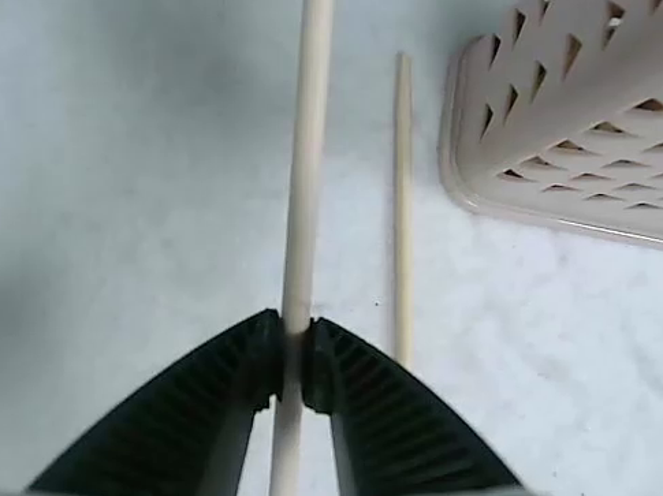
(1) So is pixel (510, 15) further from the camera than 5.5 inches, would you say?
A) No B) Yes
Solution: B) Yes
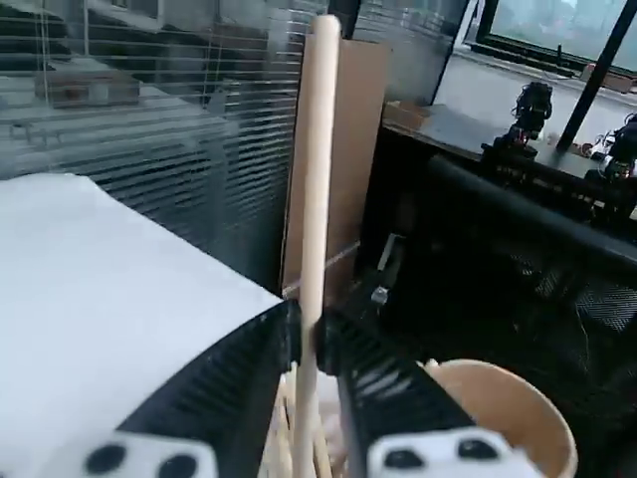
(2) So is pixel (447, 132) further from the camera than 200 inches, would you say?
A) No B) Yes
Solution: A) No
